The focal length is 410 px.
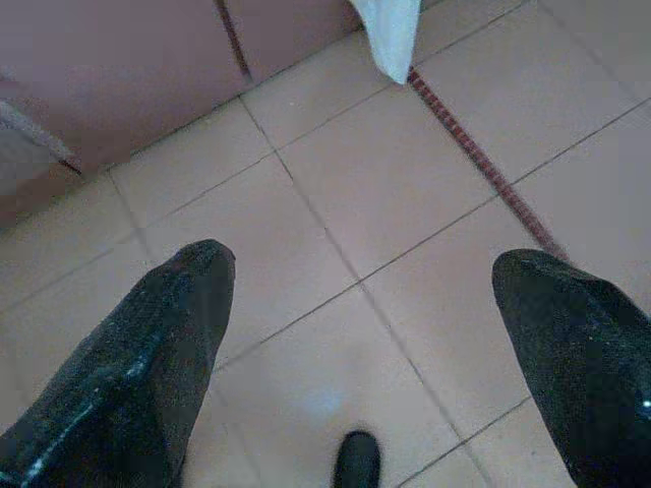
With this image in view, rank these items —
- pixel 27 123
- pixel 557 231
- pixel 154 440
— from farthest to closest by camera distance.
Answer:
1. pixel 557 231
2. pixel 27 123
3. pixel 154 440

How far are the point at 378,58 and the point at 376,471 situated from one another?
28.74 inches

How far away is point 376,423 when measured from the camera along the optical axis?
673 millimetres

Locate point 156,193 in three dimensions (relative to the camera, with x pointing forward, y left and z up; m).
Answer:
(0.815, 0.337, 0.091)

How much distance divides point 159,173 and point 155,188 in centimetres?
3.2

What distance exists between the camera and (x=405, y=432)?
0.67 metres

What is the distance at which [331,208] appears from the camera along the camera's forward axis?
30.70 inches

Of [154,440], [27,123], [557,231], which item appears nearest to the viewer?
[154,440]

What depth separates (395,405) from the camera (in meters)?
0.68

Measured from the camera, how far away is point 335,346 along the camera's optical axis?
711 mm

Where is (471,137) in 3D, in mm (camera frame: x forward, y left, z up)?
(818, -289, 202)

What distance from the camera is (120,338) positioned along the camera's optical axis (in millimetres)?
61

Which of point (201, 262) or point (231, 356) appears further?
point (231, 356)

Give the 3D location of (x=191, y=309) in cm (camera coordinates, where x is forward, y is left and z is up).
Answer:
(7.2, 2.3, -1.2)

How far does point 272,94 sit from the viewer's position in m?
0.86

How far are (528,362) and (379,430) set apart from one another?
0.65 meters

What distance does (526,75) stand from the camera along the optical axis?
2.765ft

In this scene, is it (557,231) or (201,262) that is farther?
(557,231)

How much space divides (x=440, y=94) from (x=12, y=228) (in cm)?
91.1

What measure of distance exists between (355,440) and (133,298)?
67.1cm

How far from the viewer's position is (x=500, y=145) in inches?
31.67

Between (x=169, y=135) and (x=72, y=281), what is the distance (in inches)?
13.31
